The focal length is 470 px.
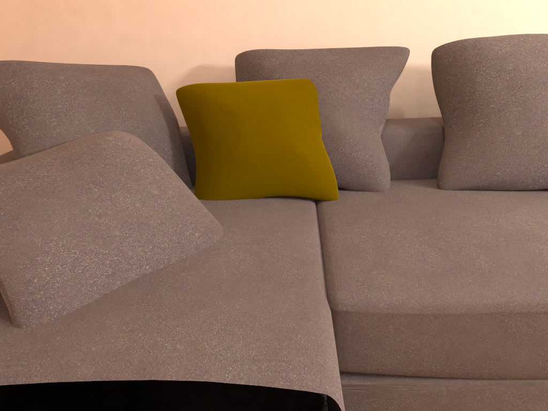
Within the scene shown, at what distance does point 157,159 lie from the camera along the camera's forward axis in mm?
1464

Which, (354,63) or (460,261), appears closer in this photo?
(460,261)

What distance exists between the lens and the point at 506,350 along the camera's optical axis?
1177 mm

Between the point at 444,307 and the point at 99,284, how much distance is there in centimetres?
84

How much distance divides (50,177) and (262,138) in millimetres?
768

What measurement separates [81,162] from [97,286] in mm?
376

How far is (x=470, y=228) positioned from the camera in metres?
1.43

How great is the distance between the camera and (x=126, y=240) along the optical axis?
4.03 ft

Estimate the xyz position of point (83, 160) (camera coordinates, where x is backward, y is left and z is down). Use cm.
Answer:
(-132, 53, -13)

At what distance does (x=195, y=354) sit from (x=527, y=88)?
1.52 meters

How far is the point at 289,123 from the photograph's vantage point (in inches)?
70.3

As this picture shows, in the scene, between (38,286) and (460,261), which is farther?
(460,261)

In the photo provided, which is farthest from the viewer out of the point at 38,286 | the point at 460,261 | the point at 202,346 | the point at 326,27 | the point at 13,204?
the point at 326,27

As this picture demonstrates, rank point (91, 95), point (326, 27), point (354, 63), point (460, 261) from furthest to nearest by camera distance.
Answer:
point (326, 27)
point (354, 63)
point (91, 95)
point (460, 261)

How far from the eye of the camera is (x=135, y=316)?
1.05 metres

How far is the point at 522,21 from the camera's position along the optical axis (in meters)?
2.25

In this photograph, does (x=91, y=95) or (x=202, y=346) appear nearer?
(x=202, y=346)

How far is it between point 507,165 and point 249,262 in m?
1.08

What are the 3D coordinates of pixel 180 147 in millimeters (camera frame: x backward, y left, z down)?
(-2002, 396, -243)

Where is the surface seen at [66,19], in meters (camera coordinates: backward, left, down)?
(-2.33, 1.02, -0.91)

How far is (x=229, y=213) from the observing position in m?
1.64

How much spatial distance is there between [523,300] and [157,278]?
90 cm

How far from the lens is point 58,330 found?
101 cm
